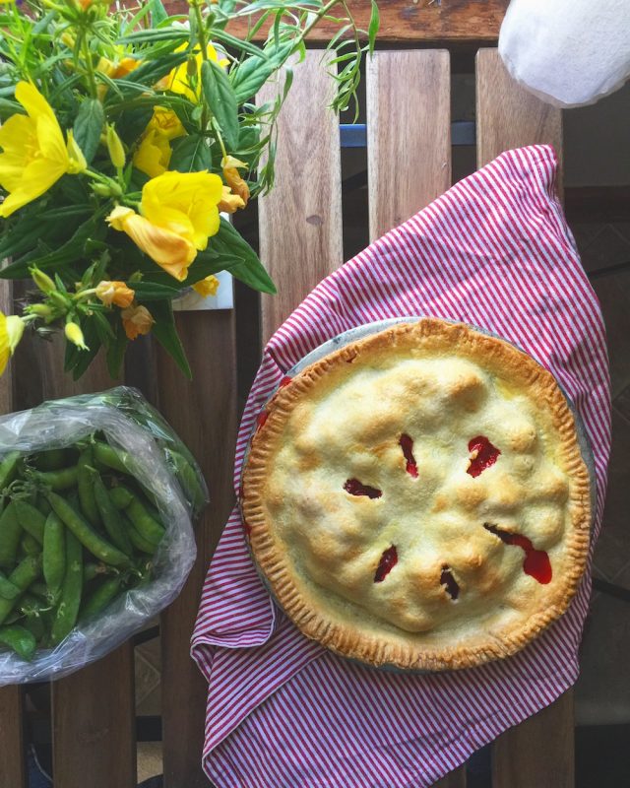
At its longest, the green pea pod at <68, 590> measures roughly 7 cm.
To fit around the yellow flower at <173, 219>, the fingers should spread 5 cm.
End to end, the green leaf at <220, 100> spans about 5 cm.
A gripper closing on the wooden slat at <302, 194> needs an opening of about 6 cm.
